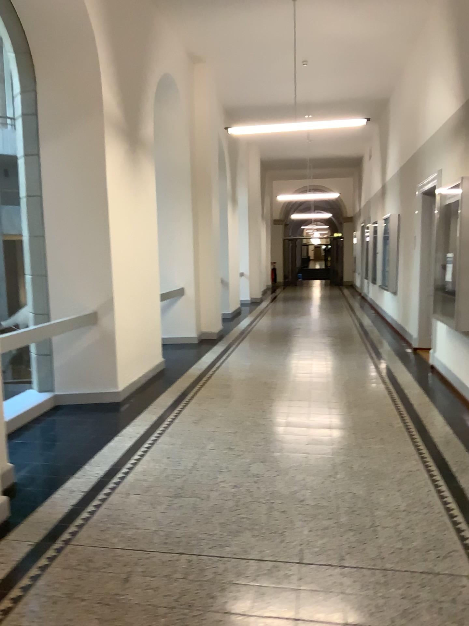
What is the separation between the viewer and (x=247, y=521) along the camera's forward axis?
9.68ft

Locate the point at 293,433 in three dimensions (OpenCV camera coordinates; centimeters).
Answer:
(48, 102, 437)

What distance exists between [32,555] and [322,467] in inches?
76.6

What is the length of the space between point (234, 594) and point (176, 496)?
101 cm

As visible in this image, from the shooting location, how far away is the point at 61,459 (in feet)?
12.7

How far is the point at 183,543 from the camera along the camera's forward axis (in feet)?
9.00

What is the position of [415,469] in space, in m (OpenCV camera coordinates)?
(1.24, 1.09, 3.61)

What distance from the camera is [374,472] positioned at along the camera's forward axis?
141 inches

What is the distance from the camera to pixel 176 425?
4586 millimetres

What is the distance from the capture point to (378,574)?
2455mm

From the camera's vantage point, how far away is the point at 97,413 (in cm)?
494

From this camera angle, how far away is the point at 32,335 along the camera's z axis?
4.21m

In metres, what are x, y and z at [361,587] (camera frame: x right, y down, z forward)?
(0.57, 1.25, 2.37)

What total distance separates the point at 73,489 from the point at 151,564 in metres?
1.07

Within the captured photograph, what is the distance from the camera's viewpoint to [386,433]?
4.32 meters
